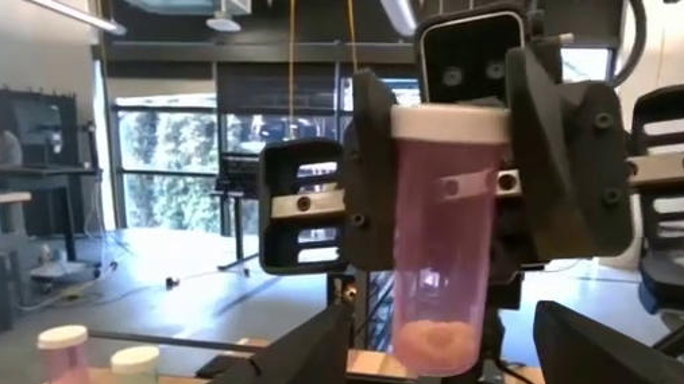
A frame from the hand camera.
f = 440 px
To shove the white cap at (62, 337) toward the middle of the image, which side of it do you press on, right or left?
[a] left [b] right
a
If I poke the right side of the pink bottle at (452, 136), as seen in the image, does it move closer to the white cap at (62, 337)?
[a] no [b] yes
b
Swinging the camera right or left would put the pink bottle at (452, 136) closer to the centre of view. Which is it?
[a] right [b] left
a
